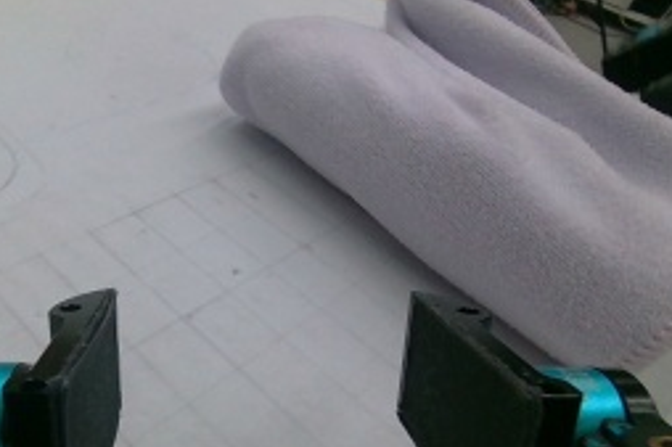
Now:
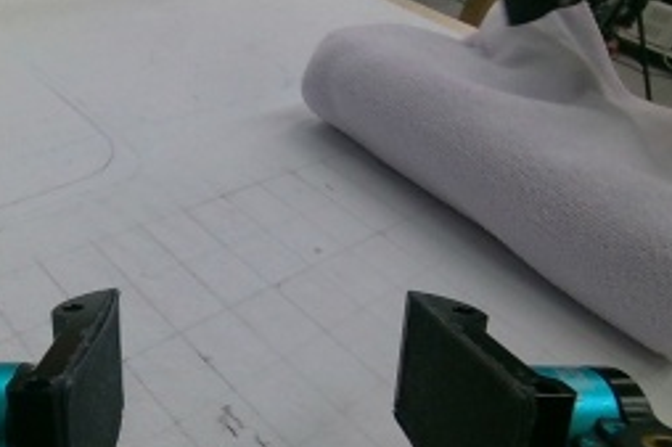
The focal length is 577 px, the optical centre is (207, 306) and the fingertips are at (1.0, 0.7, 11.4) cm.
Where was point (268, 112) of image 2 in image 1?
[192, 110]
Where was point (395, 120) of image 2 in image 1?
[318, 121]
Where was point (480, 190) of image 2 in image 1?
[408, 197]
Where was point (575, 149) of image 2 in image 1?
[522, 147]
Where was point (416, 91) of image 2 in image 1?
[339, 89]
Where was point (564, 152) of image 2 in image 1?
[510, 150]
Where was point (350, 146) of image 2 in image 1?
[275, 148]
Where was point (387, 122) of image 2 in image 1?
[310, 124]
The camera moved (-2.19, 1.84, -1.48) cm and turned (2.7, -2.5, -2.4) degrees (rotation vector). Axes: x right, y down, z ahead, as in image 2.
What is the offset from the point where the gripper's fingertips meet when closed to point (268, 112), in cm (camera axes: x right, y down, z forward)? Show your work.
Same point in image 1: (192, 110)
Lens distortion: small
Corrected for the turn = (192, 110) rotated by (-2.7, 2.5, 2.4) degrees = (225, 140)
Disparity in x = 225 - 268 = -43 px
Pixels from centre = 225 - 207 = 18 px
Depth = (focal length × move right - pixels from centre × move ahead) / disparity = (577 × (-2.19) - 18 × (-1.48)) / (-43) = (-1263.63 - (-26.64)) / (-43) = -1236.99 / (-43) = 28.8 cm
Right of the camera = (x - centre x) × depth / focal length = (268 - 207) × 28.8 / 577 = 3.0 cm
Down from the camera = (y - centre y) × depth / focal length = (112 - 306) × 28.8 / 577 = -9.7 cm
From the fingertips = (right, down, depth) - fingertips = (3.0, -9.7, 28.8) - (1.0, 0.7, 11.4) = (2.0, -10.4, 17.4) cm
Would the fingertips close on that exact spot? no
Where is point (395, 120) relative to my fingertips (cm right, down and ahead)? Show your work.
Same point in image 1: (318, 121)
Lens distortion: small
Corrected for the turn = (318, 121) rotated by (-2.7, 2.5, 2.4) degrees = (350, 154)
Disparity in x = 350 - 395 = -45 px
Pixels from centre = 350 - 207 = 143 px
Depth = (focal length × move right - pixels from centre × move ahead) / disparity = (577 × (-2.19) - 143 × (-1.48)) / (-45) = (-1263.63 - (-211.64)) / (-45) = -1051.99 / (-45) = 23.4 cm
Right of the camera = (x - centre x) × depth / focal length = (395 - 207) × 23.4 / 577 = 7.6 cm
Down from the camera = (y - centre y) × depth / focal length = (120 - 306) × 23.4 / 577 = -7.5 cm
From the fingertips = (right, down, depth) - fingertips = (7.6, -7.5, 23.4) - (1.0, 0.7, 11.4) = (6.6, -8.2, 12.0) cm
Would the fingertips close on that exact spot? no
